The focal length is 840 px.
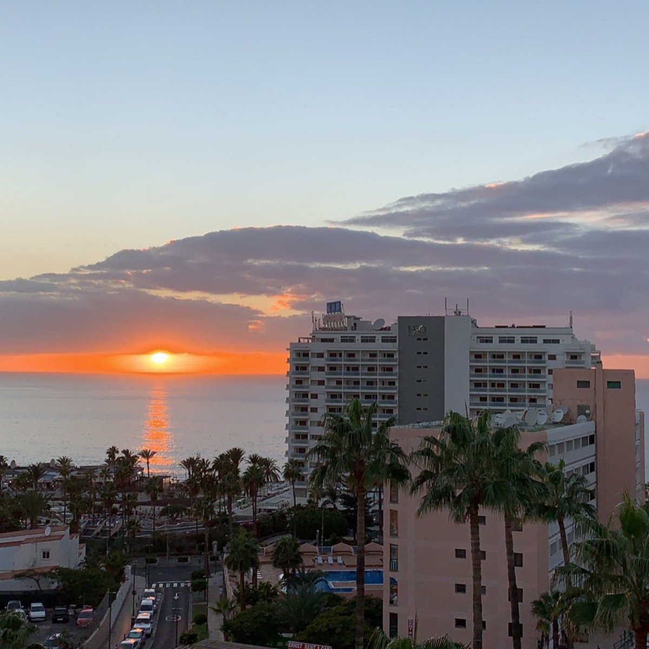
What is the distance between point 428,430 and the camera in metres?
47.9

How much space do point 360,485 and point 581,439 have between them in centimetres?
2350

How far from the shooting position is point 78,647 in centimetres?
5606

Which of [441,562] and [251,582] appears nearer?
[441,562]

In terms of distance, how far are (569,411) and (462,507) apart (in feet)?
99.9

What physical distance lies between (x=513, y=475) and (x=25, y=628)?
24.7 meters

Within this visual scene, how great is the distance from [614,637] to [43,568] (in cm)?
5095

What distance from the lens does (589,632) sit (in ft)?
72.3

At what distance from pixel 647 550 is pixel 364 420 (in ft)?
61.7

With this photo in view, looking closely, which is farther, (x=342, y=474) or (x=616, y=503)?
(x=616, y=503)

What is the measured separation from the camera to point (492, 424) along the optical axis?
53.0m

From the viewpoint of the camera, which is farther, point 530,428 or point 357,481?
point 530,428

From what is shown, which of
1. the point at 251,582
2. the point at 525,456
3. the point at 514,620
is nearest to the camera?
the point at 525,456

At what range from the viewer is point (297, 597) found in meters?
53.5

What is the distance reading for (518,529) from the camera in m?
45.4

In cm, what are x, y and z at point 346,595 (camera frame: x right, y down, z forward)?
(177, 2138, 6631)

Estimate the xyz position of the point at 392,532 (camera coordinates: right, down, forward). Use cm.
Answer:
(394, 1198, 4844)

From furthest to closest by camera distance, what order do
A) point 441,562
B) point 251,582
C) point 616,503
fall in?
1. point 251,582
2. point 616,503
3. point 441,562

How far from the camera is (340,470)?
36.3 metres

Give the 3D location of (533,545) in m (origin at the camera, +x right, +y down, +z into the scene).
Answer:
(11.18, 11.84, 44.97)

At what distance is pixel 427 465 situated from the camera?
34.8 meters

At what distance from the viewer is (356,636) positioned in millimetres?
41656

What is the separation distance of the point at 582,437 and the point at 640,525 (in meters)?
35.9
